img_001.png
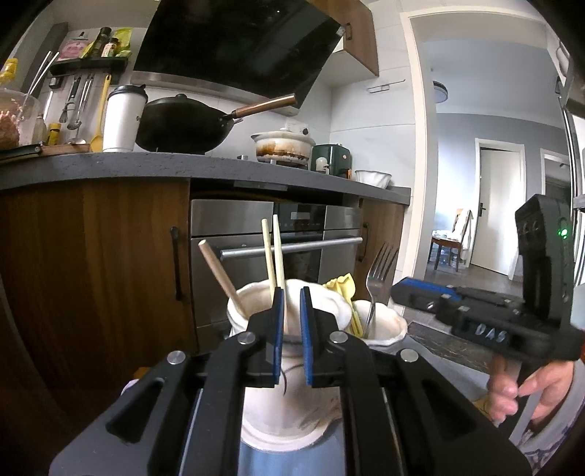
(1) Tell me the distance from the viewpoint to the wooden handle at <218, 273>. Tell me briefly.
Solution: Close to 0.118 m.
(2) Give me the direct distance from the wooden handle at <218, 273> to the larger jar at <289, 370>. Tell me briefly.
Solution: approx 0.070 m
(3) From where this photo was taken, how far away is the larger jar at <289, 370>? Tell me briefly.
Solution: It's 0.118 m away.
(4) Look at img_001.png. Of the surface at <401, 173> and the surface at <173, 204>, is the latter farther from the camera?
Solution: No.
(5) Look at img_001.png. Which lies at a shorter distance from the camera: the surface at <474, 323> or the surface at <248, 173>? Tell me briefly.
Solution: The surface at <474, 323> is in front.
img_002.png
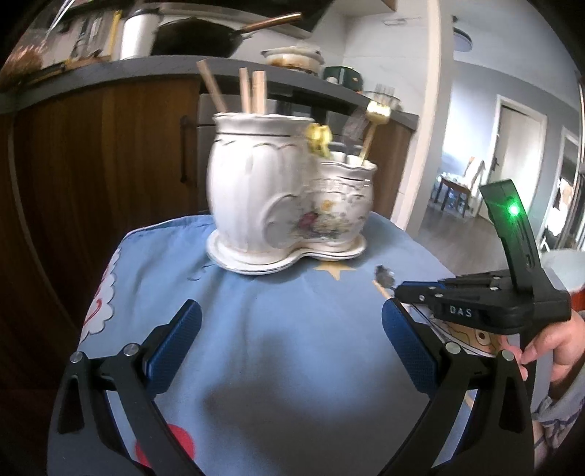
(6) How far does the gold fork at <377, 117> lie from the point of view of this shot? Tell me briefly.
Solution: Depth: 0.236 m.
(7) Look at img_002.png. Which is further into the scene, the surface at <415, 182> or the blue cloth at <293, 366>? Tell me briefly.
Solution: the surface at <415, 182>
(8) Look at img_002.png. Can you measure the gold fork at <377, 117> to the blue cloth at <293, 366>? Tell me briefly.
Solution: Around 0.281 m, point to point.
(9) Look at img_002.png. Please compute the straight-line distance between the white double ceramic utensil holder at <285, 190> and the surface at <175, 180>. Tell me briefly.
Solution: Best guess: 0.393 m.
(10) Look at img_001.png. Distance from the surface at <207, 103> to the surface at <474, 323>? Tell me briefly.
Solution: Around 1.154 m.
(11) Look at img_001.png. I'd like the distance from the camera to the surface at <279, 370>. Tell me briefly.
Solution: Around 0.067 m.
